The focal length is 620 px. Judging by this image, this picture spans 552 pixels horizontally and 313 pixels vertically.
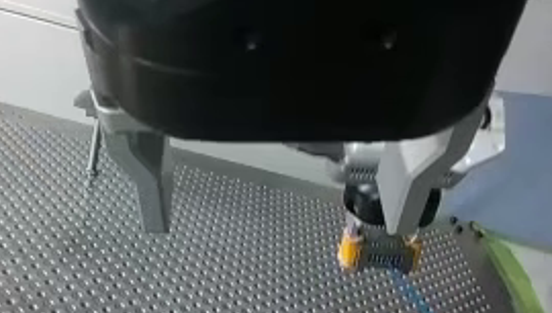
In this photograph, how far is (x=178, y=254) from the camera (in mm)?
672

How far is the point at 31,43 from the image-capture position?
130.9 cm

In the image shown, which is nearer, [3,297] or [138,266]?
[3,297]

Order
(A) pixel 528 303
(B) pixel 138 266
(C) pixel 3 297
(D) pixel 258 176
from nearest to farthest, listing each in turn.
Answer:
(C) pixel 3 297, (B) pixel 138 266, (A) pixel 528 303, (D) pixel 258 176

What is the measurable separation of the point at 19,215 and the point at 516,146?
3.100 ft

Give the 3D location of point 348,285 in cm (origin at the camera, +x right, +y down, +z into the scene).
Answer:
(8.3, 14.8, 71.2)

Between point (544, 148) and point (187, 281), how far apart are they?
34.56 inches

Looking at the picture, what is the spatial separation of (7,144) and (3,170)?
7.7 cm

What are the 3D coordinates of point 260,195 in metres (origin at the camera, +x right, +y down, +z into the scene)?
(-0.022, 0.055, 0.872)

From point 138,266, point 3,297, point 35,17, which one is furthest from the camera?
point 35,17

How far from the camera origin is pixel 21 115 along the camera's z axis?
89.6 centimetres

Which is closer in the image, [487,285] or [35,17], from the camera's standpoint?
[487,285]

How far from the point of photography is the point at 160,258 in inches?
25.72

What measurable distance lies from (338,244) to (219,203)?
0.16m

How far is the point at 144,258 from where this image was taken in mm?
644

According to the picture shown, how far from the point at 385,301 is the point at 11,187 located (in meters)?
0.45

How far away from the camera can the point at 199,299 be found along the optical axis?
1.990 feet

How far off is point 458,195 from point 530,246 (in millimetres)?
178

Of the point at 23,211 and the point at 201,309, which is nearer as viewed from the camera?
the point at 201,309

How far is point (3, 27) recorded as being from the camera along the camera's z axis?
130.0 cm

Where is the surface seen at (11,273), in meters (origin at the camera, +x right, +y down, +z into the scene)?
(-0.247, 0.109, 0.561)

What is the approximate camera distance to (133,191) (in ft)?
2.54

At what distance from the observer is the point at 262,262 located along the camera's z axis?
0.71m
